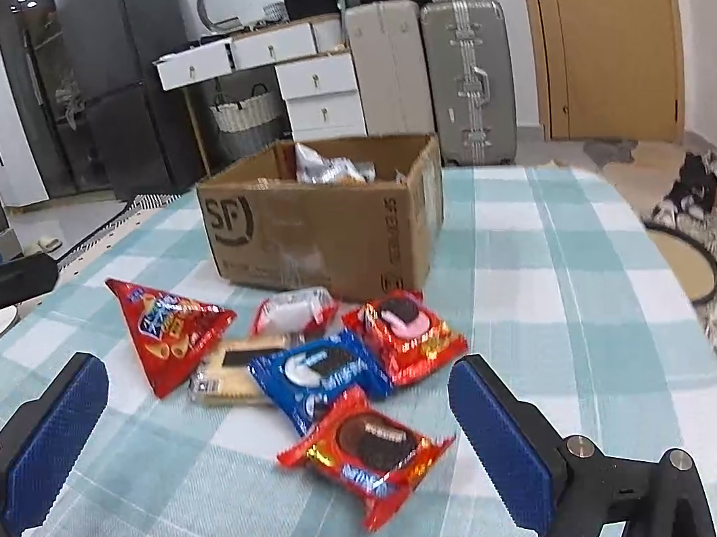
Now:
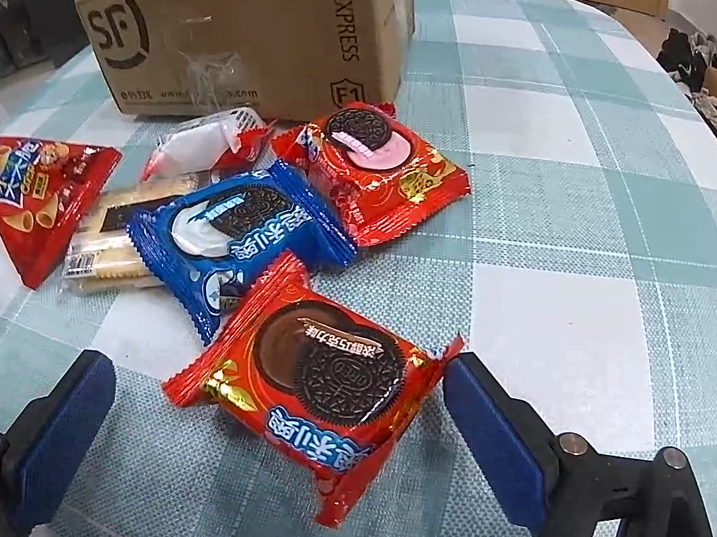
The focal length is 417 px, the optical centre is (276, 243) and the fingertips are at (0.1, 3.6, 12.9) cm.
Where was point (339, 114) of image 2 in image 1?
[386, 300]
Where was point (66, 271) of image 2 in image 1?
[197, 388]
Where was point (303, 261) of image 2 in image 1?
[364, 391]
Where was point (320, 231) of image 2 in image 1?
[372, 374]
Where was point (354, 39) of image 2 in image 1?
[398, 248]
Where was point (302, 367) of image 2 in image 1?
[362, 444]
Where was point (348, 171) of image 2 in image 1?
[390, 338]
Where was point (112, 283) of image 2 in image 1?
[229, 400]
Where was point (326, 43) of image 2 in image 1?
[379, 249]
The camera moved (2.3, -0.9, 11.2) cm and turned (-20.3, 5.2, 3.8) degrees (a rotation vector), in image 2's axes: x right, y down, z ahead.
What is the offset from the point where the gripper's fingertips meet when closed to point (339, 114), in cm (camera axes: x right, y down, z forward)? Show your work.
Match in image 1: (386, 300)
Lens distortion: too large to triangulate
Estimated depth: about 19.0 cm
Right of the camera: about 3.0 cm
Down from the camera: about -6.1 cm
From the fingertips = (right, down, depth) - fingertips = (3.0, -6.1, 19.0) - (0.1, 3.6, 12.9) = (2.9, -9.7, 6.1) cm
Would closing now pinch that exact spot? no
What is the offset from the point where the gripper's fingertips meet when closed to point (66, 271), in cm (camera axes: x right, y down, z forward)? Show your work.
Match in image 1: (197, 388)
Lens distortion: too large to triangulate
Estimated depth: about 19.1 cm
Right of the camera: about -10.6 cm
Down from the camera: about 1.4 cm
From the fingertips = (right, down, depth) - fingertips = (-10.6, 1.4, 19.1) - (0.1, 3.6, 12.9) = (-10.7, -2.2, 6.2) cm
Would closing now pinch that exact spot? no
